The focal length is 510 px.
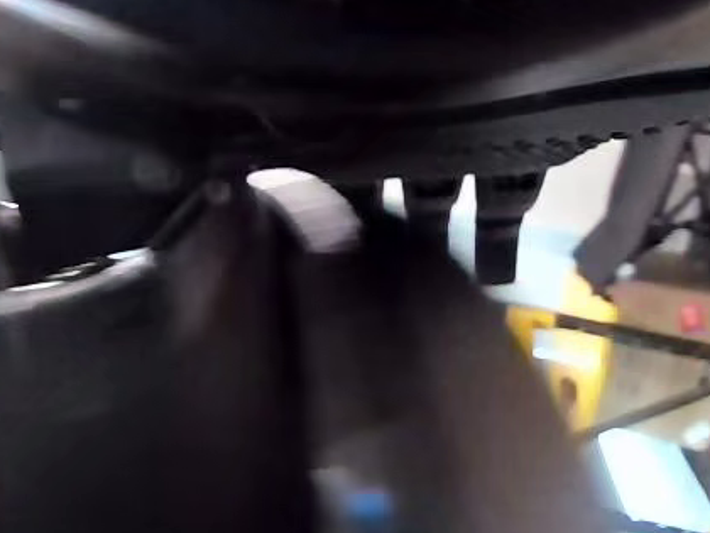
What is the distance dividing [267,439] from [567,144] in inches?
2.15

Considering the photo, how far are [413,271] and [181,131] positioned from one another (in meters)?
0.04

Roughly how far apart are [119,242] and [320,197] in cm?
3.5

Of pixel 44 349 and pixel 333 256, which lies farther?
pixel 333 256

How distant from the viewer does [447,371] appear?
6.9 cm

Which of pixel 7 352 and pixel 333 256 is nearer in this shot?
pixel 7 352

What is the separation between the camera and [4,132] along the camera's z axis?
0.199ft

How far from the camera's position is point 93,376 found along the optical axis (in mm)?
55

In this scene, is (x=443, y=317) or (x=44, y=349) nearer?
(x=44, y=349)

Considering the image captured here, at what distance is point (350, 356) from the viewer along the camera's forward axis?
0.225 feet

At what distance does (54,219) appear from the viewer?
6.4cm

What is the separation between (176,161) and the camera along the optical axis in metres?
0.06

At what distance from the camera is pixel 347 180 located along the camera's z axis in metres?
0.07

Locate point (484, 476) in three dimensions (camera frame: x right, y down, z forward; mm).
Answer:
(15, 25, 61)

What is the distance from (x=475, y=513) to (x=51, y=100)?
2.68 inches

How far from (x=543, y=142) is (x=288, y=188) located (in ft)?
0.14

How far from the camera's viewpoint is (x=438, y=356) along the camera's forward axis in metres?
0.07

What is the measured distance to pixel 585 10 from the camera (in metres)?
0.05

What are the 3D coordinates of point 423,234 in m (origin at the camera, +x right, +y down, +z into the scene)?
(0.011, -0.005, 0.086)

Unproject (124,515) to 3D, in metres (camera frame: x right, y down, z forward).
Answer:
(-0.026, 0.028, 0.058)

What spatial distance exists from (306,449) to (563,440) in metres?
0.03
